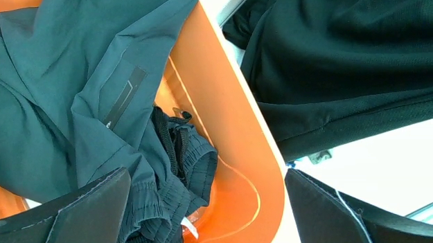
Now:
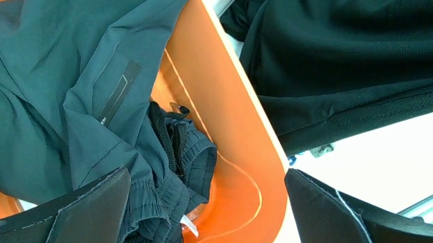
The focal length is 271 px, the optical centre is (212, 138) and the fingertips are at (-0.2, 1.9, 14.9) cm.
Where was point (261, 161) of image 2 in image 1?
[260, 166]
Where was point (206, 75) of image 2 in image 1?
[208, 81]
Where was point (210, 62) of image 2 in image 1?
[211, 70]
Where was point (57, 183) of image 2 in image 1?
[63, 184]
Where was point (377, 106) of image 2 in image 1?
[372, 114]
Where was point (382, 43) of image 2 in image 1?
[376, 55]
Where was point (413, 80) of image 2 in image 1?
[406, 90]
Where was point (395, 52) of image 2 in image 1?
[388, 63]
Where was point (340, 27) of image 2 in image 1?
[337, 38]
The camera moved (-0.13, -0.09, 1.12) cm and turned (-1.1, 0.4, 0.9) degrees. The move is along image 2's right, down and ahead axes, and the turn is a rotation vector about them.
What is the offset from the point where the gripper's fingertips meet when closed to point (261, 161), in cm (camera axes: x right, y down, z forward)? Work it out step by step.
Match in image 1: (260, 166)
Lens distortion: small
Without the rotation = (260, 166) rotated by (1.1, -0.4, -0.9) degrees = (258, 160)
Disparity in x = 258 - 261 = -3 px, too small to triangulate
Estimated depth ~ 29.0 cm
Right of the camera = (x - centre x) * depth / focal length = (261 - 212) * 29.0 / 271 = 5.2 cm
Down from the camera = (y - centre y) * depth / focal length = (161 - 138) * 29.0 / 271 = 2.5 cm
Offset = (right, down, depth) - fingertips = (5.2, 2.5, 29.0) - (-0.2, 1.9, 14.9) = (5.4, 0.6, 14.1) cm
Between the fingers? no
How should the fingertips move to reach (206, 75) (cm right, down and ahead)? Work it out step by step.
Match in image 1: (208, 81)
Lens distortion: small
Without the rotation = (208, 81) rotated by (1.1, -0.4, -0.9) degrees = (205, 76)
Disparity in x = 205 - 206 = -1 px, too small to triangulate
Estimated depth ~ 30.6 cm
Right of the camera = (x - centre x) * depth / focal length = (206 - 212) * 30.6 / 271 = -0.7 cm
Down from the camera = (y - centre y) * depth / focal length = (75 - 138) * 30.6 / 271 = -7.1 cm
Offset = (right, down, depth) - fingertips = (-0.7, -7.1, 30.6) - (-0.2, 1.9, 14.9) = (-0.5, -9.0, 15.7) cm
Between the fingers? no
